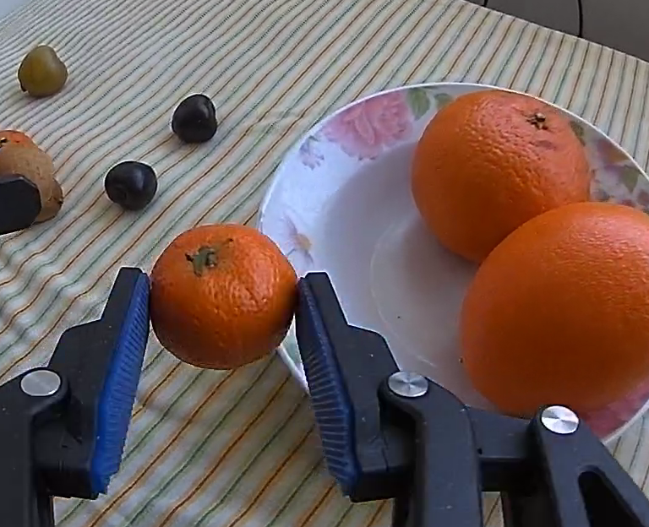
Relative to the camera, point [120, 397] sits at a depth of 86mm.
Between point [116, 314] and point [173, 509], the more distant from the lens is point [173, 509].
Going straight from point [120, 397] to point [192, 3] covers 342mm.
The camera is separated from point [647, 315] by 125mm.
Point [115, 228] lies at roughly 231mm from the camera.
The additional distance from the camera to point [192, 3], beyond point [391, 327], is 142mm.
